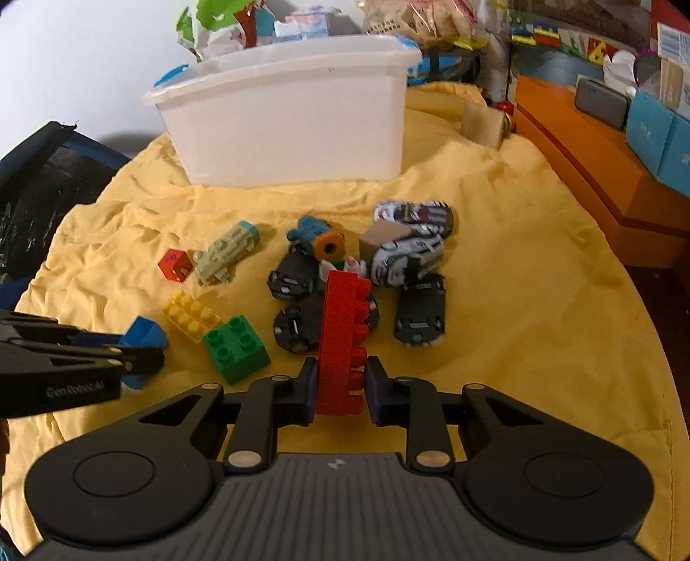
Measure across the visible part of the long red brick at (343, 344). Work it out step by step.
Physical size: about 6.4 cm
Endpoints: (338, 416), (349, 271)
Size in pixels = sqrt((349 - 338)^2 + (416 - 271)^2) = 145 px
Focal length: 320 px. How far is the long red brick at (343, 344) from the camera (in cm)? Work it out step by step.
Depth = focal length * physical size / size in pixels = 320 * 6.4 / 145 = 14.1 cm
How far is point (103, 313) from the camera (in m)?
0.23
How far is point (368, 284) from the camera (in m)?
0.15
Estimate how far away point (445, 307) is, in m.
0.19
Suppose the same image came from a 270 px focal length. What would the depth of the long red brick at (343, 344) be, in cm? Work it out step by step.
Depth = focal length * physical size / size in pixels = 270 * 6.4 / 145 = 11.9 cm
